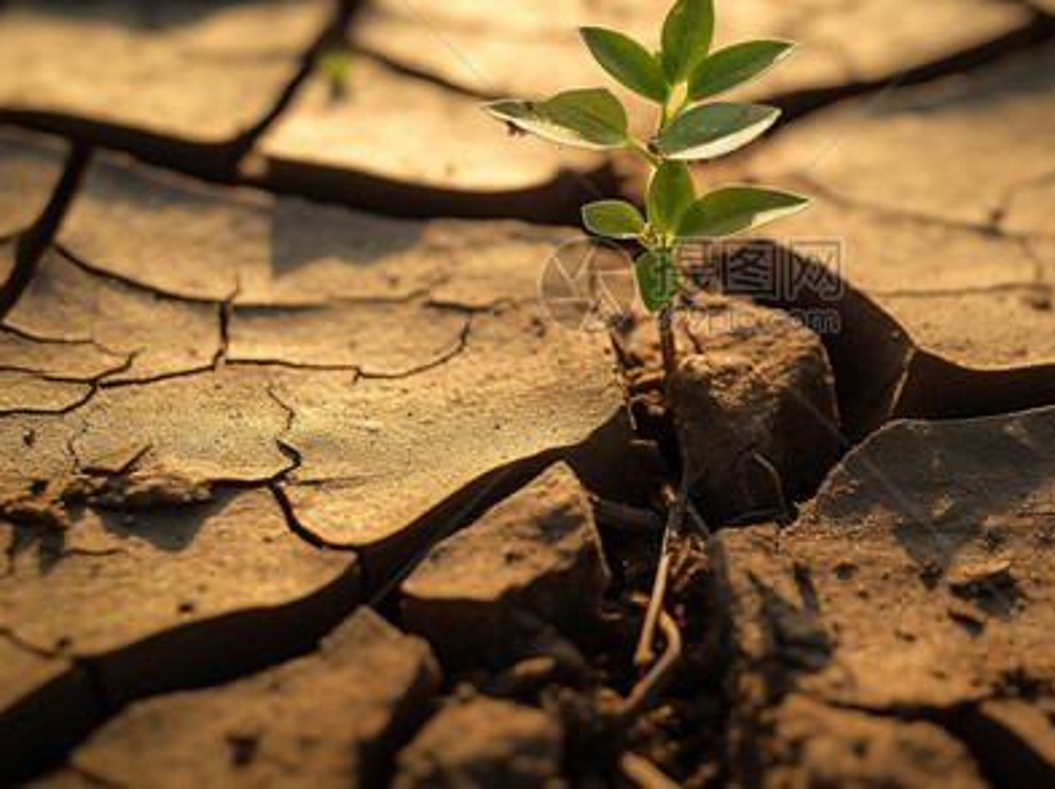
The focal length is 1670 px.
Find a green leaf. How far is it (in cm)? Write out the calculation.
Position in the image: (570, 119)
Opposite edges: (481, 108), (626, 124)
Size in the image = sqrt((626 - 481)**2 + (124 - 108)**2) = 146 px
Real size ~ 2.8 cm
Distance = focal length * real size / size in the image = 1670 * 2.8 / 146 = 32.0 cm
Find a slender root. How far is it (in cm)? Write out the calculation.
Position in the image: (659, 586)
Opposite edges: (640, 669), (677, 500)
Size in the image = sqrt((677 - 640)**2 + (669 - 500)**2) = 173 px
Real size ~ 3.0 cm
Distance = focal length * real size / size in the image = 1670 * 3.0 / 173 = 29.0 cm
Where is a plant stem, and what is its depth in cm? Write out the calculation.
Position in the image: (667, 355)
Opposite edges: (667, 304), (669, 414)
Size in the image = sqrt((669 - 667)**2 + (414 - 304)**2) = 110 px
Real size ~ 2.2 cm
Distance = focal length * real size / size in the image = 1670 * 2.2 / 110 = 33.4 cm
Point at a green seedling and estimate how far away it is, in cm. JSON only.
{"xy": [669, 143], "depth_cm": 31.6}
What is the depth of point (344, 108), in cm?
42.0
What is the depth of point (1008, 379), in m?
0.339
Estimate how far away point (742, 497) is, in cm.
31.7
